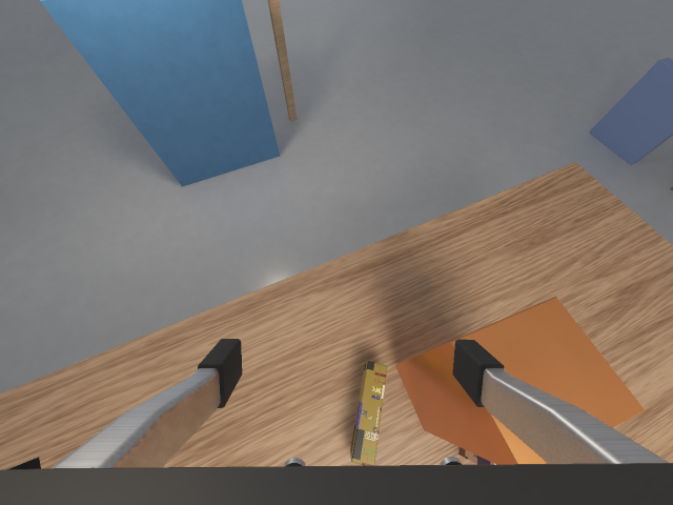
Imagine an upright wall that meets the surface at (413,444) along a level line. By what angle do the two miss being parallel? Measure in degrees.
90
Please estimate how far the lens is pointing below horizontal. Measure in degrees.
63
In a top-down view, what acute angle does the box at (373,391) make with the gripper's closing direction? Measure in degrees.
77
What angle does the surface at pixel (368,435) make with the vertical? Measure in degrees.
90
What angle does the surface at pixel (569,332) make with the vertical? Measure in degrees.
90
